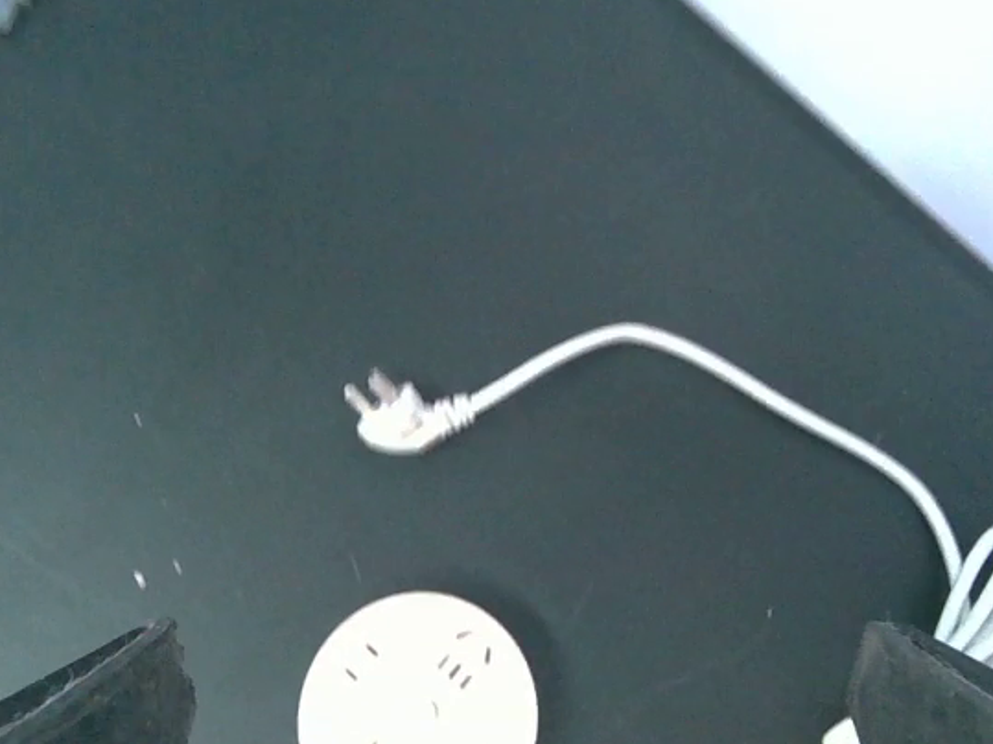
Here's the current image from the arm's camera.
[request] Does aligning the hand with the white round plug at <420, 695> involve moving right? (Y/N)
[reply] N
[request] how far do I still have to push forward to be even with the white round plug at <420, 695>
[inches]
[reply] Approx. 5.9 inches
